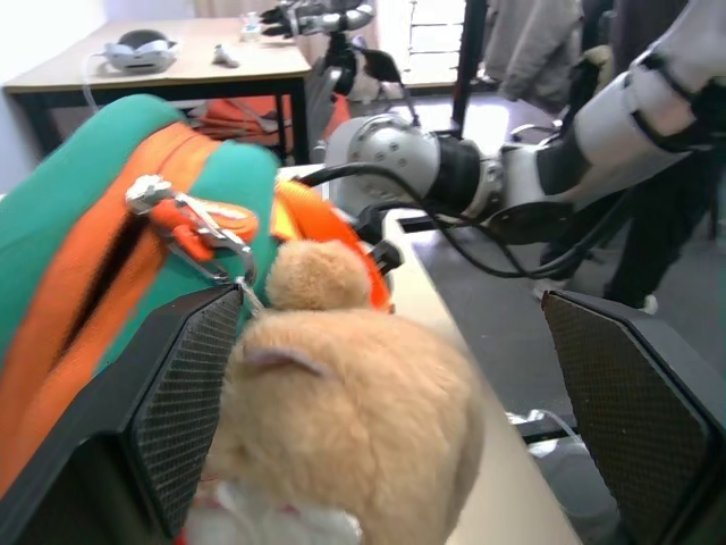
**Question:** How far into the scene is the bear seen at [339, 386], counting from the camera?
**Answer:** 0.101 m

**Question:** Quick one: depth of the spot at pixel [523, 476]?
**Answer:** 0.312 m

**Question:** how far is the bear seen at [339, 386] from the spot at pixel [238, 371] in real life
**Answer:** 0.024 m

